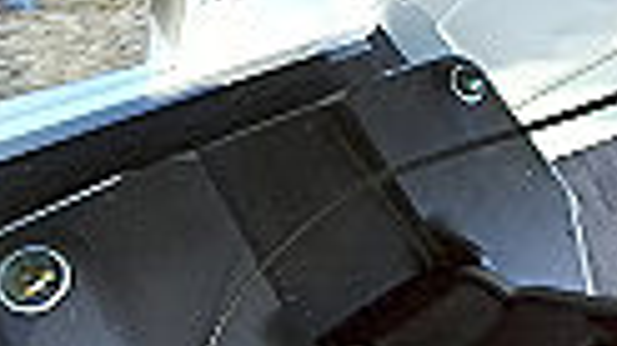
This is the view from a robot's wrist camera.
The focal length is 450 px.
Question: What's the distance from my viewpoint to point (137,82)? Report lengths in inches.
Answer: The camera is 26.1 in from point (137,82).

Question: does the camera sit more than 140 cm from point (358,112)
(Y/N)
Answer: N

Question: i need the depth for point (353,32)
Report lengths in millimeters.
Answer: 882 mm, roughly.

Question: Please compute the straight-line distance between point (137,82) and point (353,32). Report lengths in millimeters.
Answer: The distance is about 423 mm.

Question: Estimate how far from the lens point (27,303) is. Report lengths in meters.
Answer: Roughly 0.363 m.

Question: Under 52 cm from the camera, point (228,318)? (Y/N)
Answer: Y

